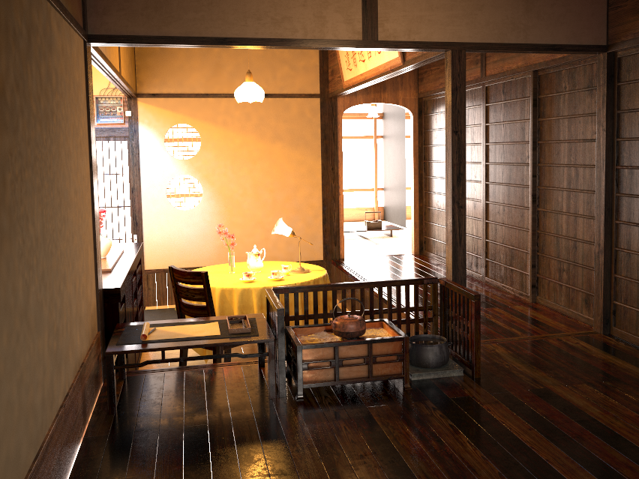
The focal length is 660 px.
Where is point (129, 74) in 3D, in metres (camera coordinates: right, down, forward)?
(-1.94, -1.68, 6.78)

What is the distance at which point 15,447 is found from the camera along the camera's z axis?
2.12m

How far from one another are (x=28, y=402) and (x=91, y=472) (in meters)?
0.77

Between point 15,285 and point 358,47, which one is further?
point 358,47

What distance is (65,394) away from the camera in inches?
116

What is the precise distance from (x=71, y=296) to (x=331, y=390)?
1.50 m

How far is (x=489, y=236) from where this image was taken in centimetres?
656

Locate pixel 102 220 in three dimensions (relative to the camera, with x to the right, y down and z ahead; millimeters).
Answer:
(-1729, -158, 5359)

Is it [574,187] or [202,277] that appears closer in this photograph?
[202,277]

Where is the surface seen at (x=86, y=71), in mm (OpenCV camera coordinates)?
(-1331, -962, 3806)

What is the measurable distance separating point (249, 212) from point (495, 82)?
3.34 metres

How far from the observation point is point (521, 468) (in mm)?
2832

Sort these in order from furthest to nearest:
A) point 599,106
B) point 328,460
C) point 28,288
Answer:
point 599,106
point 328,460
point 28,288

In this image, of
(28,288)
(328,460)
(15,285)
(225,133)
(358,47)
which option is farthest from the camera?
(225,133)

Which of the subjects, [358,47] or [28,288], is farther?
[358,47]

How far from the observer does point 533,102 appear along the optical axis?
555 cm

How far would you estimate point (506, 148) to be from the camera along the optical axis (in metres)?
6.09

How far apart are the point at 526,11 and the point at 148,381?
3.40m

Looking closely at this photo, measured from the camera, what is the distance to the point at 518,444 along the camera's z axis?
3.06 metres

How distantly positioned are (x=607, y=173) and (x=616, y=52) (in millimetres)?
838

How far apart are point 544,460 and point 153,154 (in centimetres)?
599

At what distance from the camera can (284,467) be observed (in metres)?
2.91

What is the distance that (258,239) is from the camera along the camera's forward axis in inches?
320
